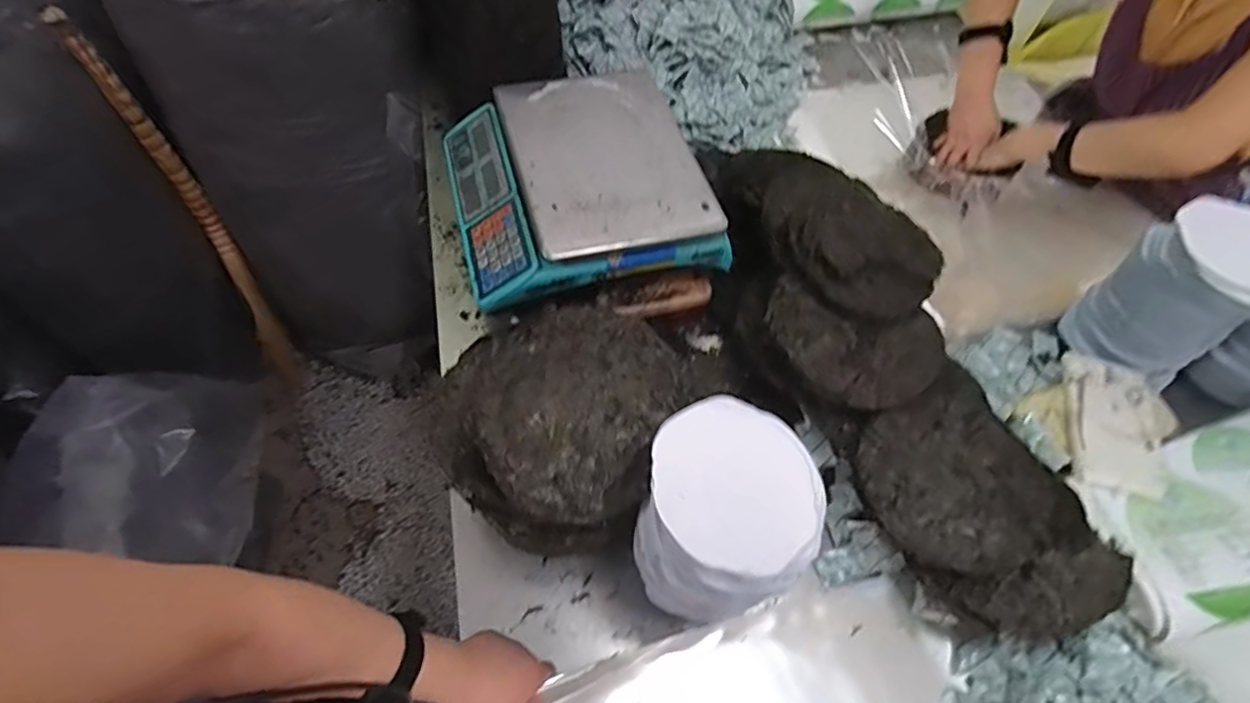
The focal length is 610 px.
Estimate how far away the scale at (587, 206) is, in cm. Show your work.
Opposite edges: (459, 234), (711, 187)
Actual size ~ 33.7 cm
Size in pixels = sqrt((711 - 459)**2 + (234 - 187)**2) = 256 px
Distance from the camera = focal length * actual size / size in pixels = 610 * 33.7 / 256 = 80.3 cm
